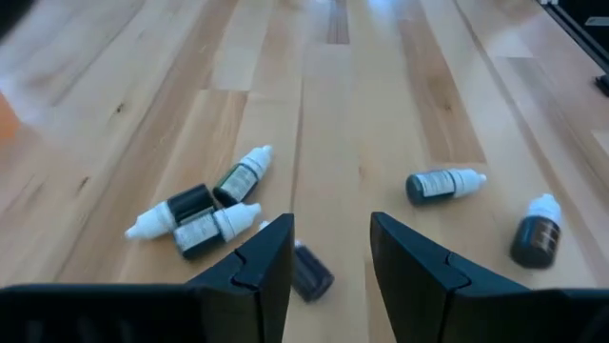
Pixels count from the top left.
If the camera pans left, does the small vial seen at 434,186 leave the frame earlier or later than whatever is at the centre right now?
earlier

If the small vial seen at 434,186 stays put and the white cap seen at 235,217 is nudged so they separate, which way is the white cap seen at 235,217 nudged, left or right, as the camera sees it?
left

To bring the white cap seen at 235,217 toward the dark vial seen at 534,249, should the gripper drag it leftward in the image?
no

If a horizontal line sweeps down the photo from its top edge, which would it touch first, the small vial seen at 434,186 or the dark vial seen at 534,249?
the small vial

